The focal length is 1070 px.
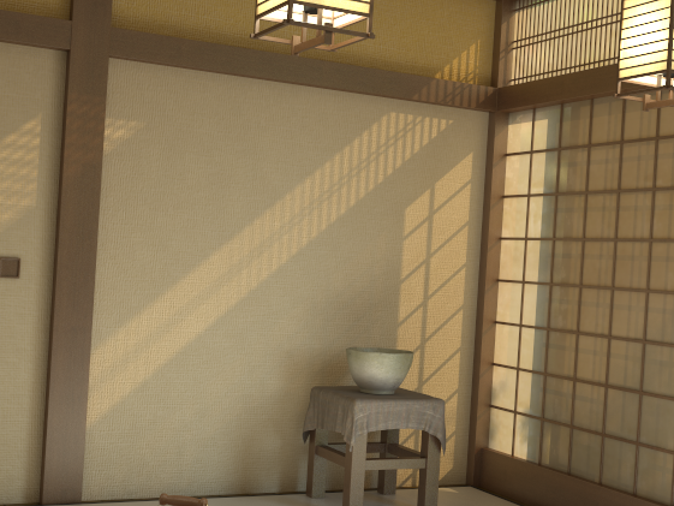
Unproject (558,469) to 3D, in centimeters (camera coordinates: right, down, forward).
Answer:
(120, 117, 574)

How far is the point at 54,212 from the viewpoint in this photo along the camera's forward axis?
5.28 meters

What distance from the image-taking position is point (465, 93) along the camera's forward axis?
20.4 feet

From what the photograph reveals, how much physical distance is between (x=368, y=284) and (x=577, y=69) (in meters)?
1.65

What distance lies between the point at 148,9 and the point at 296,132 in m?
1.01

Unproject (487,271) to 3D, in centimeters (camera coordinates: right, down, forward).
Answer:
(89, 11, 631)

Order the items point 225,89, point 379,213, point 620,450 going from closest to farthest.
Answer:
point 620,450 → point 225,89 → point 379,213

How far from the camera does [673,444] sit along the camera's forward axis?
498cm

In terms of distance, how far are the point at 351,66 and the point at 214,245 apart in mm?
1255

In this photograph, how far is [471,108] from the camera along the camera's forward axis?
628 cm

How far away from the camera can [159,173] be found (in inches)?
217

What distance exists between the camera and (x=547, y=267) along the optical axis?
5.93 metres

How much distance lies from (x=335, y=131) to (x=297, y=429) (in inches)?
65.5

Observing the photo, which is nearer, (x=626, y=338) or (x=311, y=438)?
(x=626, y=338)

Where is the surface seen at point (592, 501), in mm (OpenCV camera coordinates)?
(1303, 1266, 5393)

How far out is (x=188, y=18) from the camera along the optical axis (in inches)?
219

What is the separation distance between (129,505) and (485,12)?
3.47 metres

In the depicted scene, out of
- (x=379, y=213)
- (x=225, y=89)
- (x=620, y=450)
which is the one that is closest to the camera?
(x=620, y=450)

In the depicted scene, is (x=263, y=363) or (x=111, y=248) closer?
(x=111, y=248)

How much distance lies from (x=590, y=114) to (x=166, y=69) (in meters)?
2.24

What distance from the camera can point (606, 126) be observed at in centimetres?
556

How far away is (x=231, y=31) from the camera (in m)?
5.66
